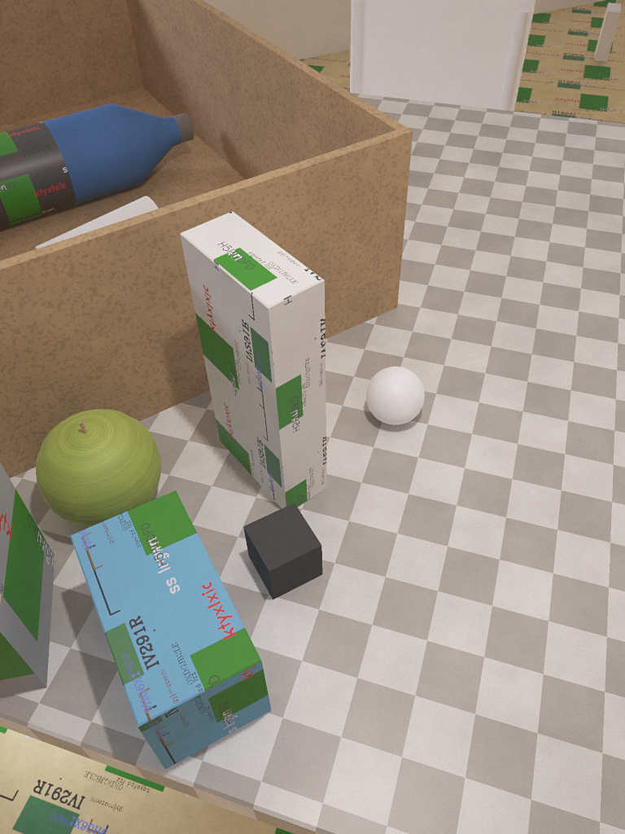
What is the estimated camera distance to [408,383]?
51.8cm

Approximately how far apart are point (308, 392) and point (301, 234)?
16.3cm

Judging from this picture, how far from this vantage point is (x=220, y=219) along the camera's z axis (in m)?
0.408

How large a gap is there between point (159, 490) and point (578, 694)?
311 mm

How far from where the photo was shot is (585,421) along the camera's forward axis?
54.6cm

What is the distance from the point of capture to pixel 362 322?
631 mm

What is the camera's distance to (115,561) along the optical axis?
38.8 cm

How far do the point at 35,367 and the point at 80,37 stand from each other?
0.637 metres

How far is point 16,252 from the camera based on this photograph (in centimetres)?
71.5

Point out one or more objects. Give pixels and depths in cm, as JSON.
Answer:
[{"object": "cube", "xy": [284, 550], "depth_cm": 43.1}, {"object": "bottle", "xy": [81, 158], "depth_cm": 71.7}]

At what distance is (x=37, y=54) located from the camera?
2.889ft

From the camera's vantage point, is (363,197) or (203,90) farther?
(203,90)

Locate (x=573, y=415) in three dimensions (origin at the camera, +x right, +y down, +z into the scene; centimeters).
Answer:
(21.0, -0.1, 55.0)

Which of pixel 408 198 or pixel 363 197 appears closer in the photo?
pixel 363 197

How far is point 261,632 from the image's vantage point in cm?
43.5

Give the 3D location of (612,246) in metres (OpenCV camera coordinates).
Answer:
(0.308, -0.175, 0.703)

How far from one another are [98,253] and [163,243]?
45 mm

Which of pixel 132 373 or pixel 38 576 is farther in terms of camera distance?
pixel 132 373
